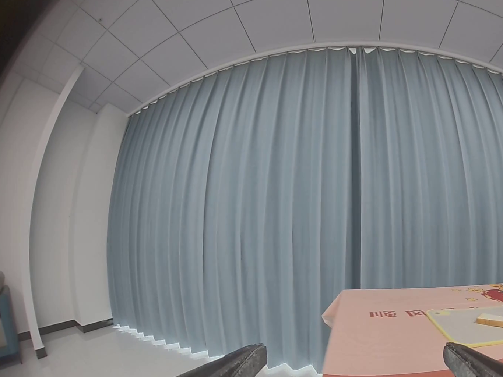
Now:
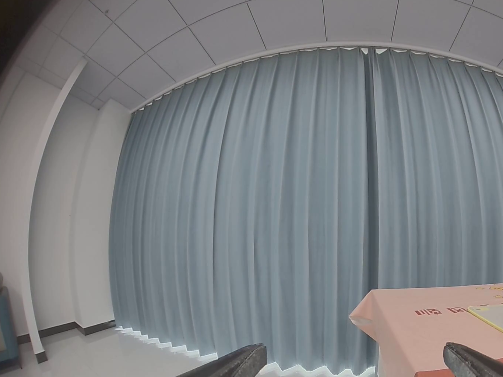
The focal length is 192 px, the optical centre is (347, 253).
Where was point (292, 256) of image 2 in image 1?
[277, 256]
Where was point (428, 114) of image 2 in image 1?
[415, 113]
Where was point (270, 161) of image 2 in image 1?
[257, 163]
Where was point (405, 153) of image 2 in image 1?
[389, 153]
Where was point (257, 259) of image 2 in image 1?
[244, 259]
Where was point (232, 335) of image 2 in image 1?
[221, 334]
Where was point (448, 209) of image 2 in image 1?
[434, 209]
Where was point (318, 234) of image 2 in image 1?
[302, 235]
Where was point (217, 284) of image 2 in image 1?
[207, 283]
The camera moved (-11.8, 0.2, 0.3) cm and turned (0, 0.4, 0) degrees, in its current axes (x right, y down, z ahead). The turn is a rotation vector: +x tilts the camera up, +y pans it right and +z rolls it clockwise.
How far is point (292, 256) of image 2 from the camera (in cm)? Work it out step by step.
Same point in image 1: (277, 256)
Lens distortion: small
Without the rotation = (277, 256) rotated by (0, -0.4, 0) degrees = (275, 256)
Parallax in x = 275 - 292 = -17 px
Pixels from centre = 275 - 347 = -72 px
Depth = (focal length * move right - pixels from centre * move ahead) / parallax = (192 * (-11.8) - (-72) * 0.3) / (-17) = (-2265.6 - (-21.6)) / (-17) = -2244 / (-17) = 132.0 cm
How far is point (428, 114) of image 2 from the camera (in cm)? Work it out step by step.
Same point in image 1: (415, 113)
Lens distortion: too large to triangulate
Depth ~ 125.4 cm
